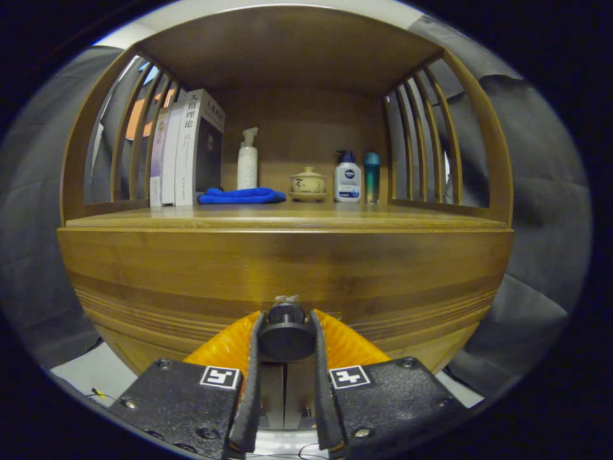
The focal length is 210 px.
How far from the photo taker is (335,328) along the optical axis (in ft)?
0.39

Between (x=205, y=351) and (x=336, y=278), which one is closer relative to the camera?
(x=205, y=351)

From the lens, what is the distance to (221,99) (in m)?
0.48

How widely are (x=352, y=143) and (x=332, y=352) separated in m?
0.67

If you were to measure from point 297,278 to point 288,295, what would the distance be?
0.02 metres

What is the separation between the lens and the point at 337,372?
0.214 feet

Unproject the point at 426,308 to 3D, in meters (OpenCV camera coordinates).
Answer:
(0.122, 0.089, 0.165)

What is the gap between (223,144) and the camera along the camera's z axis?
53.5 cm

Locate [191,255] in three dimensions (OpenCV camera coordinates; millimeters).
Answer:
(-86, 22, 137)

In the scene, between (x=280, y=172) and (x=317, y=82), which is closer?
(x=317, y=82)

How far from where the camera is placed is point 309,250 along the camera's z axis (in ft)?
0.47

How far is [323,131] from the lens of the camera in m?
0.59

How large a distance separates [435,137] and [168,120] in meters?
0.57

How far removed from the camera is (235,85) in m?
0.41

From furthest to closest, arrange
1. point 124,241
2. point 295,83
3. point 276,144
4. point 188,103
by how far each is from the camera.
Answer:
point 276,144 > point 295,83 > point 188,103 > point 124,241

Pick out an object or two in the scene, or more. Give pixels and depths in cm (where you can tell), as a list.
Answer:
- dark knob (285, 334): 10.2 cm
- pump bottle (247, 160): 49.4 cm
- folded blue cloth (242, 196)
- wooden cabinet (285, 274)
- lidded teacup (308, 183): 56.2 cm
- lotion bottle (348, 179): 57.5 cm

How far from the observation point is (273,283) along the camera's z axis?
5.73 inches

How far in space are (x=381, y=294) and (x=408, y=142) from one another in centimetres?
48.6
